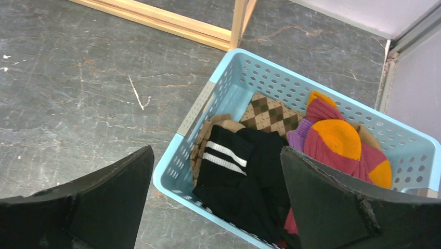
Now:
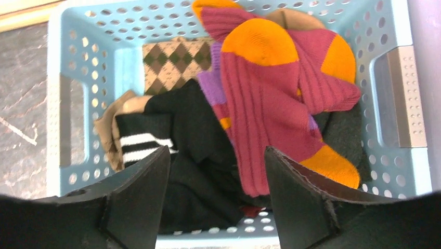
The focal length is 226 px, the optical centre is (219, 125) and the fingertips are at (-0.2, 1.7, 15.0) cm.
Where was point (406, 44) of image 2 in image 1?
[434, 190]
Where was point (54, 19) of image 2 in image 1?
[230, 54]
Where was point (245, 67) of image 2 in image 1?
[321, 145]
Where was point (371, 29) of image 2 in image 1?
[412, 168]
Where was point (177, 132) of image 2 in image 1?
[254, 159]
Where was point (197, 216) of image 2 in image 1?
[251, 221]
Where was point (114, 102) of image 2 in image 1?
[216, 115]
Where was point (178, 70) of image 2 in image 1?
[270, 121]
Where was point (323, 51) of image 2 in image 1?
[374, 164]
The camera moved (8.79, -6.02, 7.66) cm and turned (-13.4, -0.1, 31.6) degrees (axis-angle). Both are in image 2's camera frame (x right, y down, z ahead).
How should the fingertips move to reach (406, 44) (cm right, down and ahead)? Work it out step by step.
Match in image 1: (434, 190)
Lens distortion: small
Corrected for the turn = (434, 190) rotated by (13.4, 0.1, -31.6) degrees = (427, 15)
Shift in y = 15 − 44 = -29 px
Pixels from centre = 15 − 125 = -110 px
Depth = (focal length × move down − pixels from centre × move ahead) ÷ shift = (226 × (-6.02) − (-110) × 7.66) ÷ (-29) = (-1360.52 − (-842.6)) ÷ (-29) = -517.92 ÷ (-29) = 17.9 cm
Right of the camera ≈ 15.1 cm
Down from the camera ≈ -6.4 cm
From the fingertips = (right, down, depth) − fingertips = (15.1, -6.4, 17.9) − (-0.2, 1.7, 15.0) = (15.3, -8.1, 2.9) cm
Between the fingers? no
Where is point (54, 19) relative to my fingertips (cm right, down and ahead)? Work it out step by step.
Match in image 1: (230, 54)
Lens distortion: small
Corrected for the turn = (230, 54) rotated by (13.4, 0.1, -31.6) degrees = (173, -2)
Shift in x = 173 − 54 = 119 px
Pixels from centre = 173 − 219 = -46 px
Depth = (focal length × move right − pixels from centre × move ahead) ÷ shift = (226 × 8.79 − (-46) × 7.66) ÷ 119 = (1986.54 − (-352.36)) ÷ 119 = 2338.9 ÷ 119 = 19.7 cm
Right of the camera ≈ -14.6 cm
Down from the camera ≈ -9.3 cm
From the fingertips = (right, down, depth) − fingertips = (-14.6, -9.3, 19.7) − (-0.2, 1.7, 15.0) = (-14.4, -11.0, 4.7) cm
Between the fingers? no
